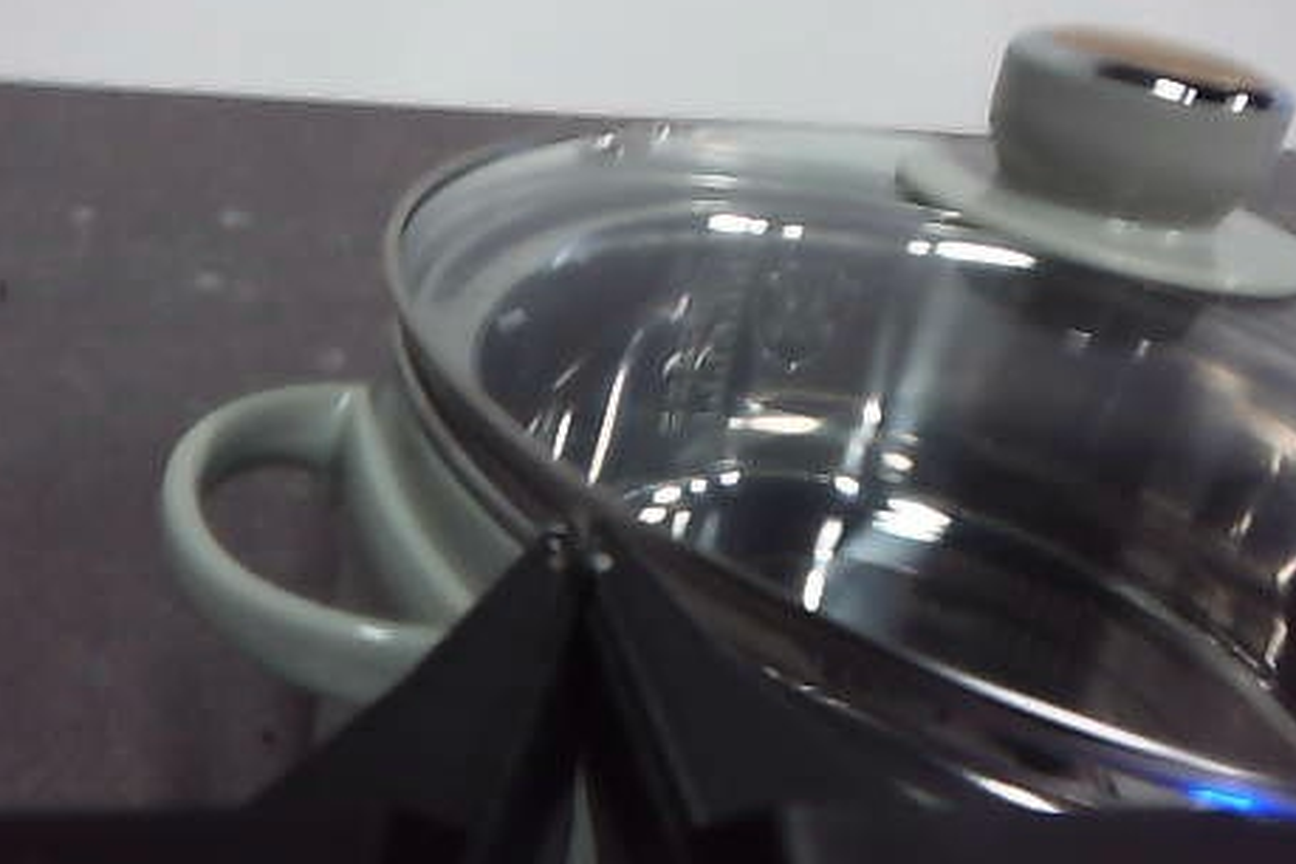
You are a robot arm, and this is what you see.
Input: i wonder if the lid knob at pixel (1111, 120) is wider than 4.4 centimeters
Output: Nope.
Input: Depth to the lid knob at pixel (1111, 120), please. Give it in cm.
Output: About 20.8 centimeters.
